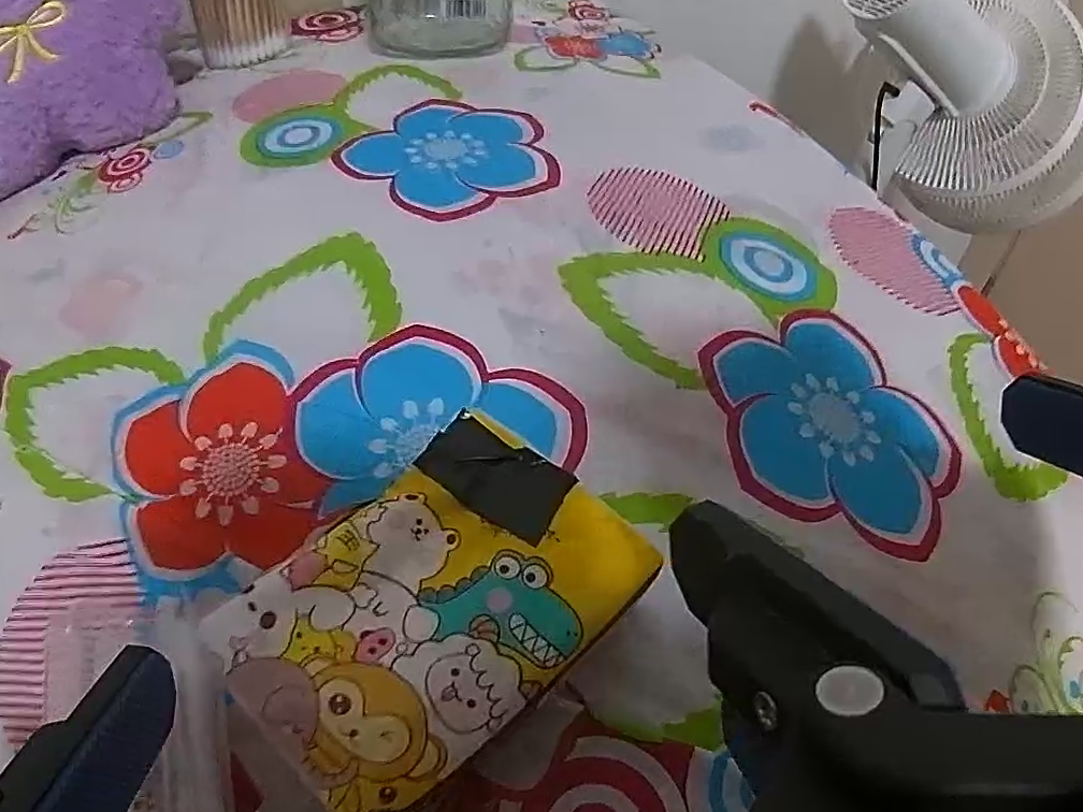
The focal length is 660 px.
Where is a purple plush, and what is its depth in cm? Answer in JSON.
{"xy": [40, 17], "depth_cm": 20.7}
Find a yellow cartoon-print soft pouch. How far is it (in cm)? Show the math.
Position in the image: (398, 642)
Endpoints: (349, 515), (520, 711)
Span in the image = √((520 - 349)² + (711 - 515)²) = 260 px
True span ≈ 4.7 cm
Depth = focal length × true span / span in the image = 660 × 4.7 / 260 = 11.9 cm
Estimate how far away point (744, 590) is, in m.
0.08
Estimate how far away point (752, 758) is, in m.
0.06
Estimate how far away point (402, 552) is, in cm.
11.9
